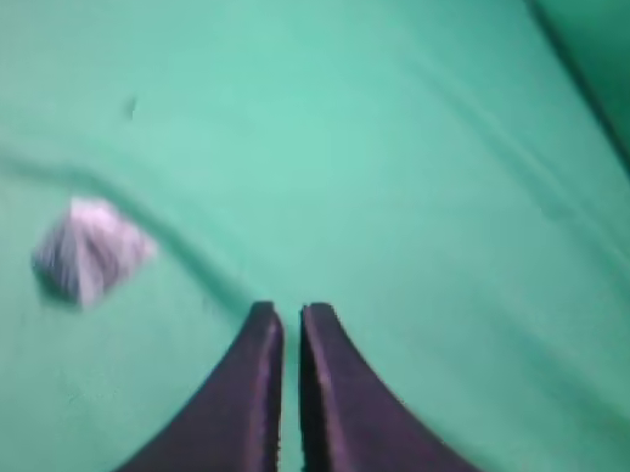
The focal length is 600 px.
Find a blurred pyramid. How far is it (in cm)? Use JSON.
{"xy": [89, 251], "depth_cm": 37.1}
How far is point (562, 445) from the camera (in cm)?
32.6
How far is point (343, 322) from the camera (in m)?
0.374
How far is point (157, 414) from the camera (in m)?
0.339
